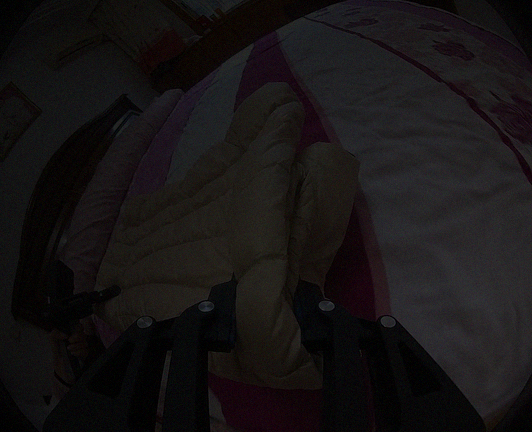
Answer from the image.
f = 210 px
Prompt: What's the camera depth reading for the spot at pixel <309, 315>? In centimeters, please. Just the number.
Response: 7.6

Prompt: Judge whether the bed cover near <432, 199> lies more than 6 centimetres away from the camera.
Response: yes

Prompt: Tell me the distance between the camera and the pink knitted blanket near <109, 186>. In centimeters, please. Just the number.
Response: 78.7

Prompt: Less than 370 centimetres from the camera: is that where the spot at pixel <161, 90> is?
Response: yes

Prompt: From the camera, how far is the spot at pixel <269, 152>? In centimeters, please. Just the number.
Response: 12.2

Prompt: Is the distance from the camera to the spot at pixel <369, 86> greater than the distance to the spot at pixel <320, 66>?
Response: no

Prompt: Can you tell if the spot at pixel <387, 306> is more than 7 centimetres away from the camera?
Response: yes

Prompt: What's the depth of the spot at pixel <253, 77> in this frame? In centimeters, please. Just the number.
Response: 54.4

